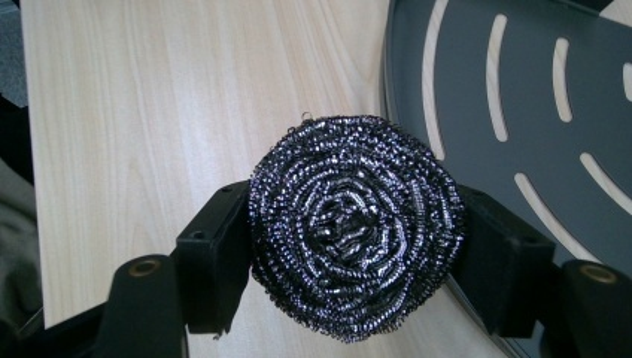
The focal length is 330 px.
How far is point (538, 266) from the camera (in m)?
0.06
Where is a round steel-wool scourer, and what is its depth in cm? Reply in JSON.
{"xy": [356, 208], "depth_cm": 6.6}
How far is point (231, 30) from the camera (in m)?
0.23
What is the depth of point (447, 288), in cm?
18.7
